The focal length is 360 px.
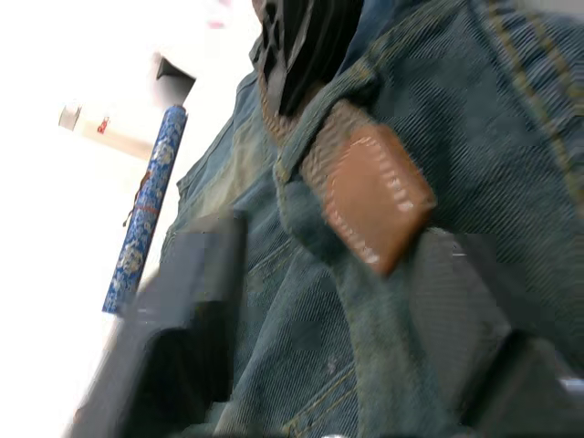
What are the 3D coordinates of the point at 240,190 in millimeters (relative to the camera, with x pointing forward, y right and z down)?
(296, -41, -22)

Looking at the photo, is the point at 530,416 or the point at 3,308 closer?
the point at 530,416

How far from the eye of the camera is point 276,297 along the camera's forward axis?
0.588 feet

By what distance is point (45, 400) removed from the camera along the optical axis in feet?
1.578

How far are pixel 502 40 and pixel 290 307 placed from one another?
0.131m

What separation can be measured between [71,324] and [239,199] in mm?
440

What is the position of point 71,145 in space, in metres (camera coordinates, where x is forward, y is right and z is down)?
(0.705, -0.436, -0.141)

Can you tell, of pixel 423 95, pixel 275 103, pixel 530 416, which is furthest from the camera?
pixel 275 103

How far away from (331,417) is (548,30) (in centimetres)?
14.2

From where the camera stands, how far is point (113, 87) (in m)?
0.822

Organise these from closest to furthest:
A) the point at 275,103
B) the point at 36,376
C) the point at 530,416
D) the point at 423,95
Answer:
1. the point at 530,416
2. the point at 423,95
3. the point at 275,103
4. the point at 36,376

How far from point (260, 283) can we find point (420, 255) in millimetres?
132

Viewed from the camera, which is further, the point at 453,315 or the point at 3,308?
the point at 3,308

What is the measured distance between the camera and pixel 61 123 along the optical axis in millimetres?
659

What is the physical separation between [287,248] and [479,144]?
11.1 centimetres

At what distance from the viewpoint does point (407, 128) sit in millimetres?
123

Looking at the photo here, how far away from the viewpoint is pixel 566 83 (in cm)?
9.0

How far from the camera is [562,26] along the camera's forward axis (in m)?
0.096

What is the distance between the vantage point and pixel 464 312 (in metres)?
0.064

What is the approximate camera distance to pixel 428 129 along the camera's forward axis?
0.118 meters

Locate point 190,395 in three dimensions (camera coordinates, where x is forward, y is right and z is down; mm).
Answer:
(60, -17, 31)

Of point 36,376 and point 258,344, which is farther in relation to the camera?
point 36,376

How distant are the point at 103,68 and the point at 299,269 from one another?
2.887 feet
